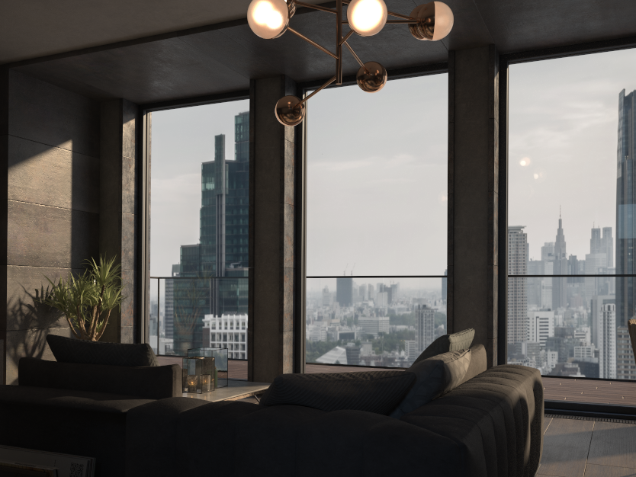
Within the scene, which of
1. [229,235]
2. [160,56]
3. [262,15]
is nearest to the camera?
[262,15]

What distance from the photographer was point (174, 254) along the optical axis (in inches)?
281

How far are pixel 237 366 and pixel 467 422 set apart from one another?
197 inches

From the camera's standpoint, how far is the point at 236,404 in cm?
212

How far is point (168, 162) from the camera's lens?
7257mm

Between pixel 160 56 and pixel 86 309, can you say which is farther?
pixel 86 309

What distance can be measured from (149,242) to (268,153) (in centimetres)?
180

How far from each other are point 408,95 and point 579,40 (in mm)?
1465

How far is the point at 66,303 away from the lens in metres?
6.44

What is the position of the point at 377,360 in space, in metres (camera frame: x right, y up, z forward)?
(0.54, -1.12, 6.14)

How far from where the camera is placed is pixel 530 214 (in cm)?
570

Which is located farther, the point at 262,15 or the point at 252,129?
the point at 252,129

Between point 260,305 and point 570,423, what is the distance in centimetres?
290

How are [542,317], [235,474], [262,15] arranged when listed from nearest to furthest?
[235,474], [262,15], [542,317]

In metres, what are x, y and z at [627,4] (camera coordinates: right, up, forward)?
(2.18, 1.64, 4.91)

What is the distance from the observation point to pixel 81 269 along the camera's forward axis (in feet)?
22.9

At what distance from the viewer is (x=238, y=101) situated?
6.96 m

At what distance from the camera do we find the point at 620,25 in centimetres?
527

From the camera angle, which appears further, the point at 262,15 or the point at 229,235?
the point at 229,235

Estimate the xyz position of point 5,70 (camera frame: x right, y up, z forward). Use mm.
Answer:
(-2868, 1538, 6285)

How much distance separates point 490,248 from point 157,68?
3.39 m

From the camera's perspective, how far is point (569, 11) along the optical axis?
5.01m

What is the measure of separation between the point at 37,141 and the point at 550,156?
471 cm
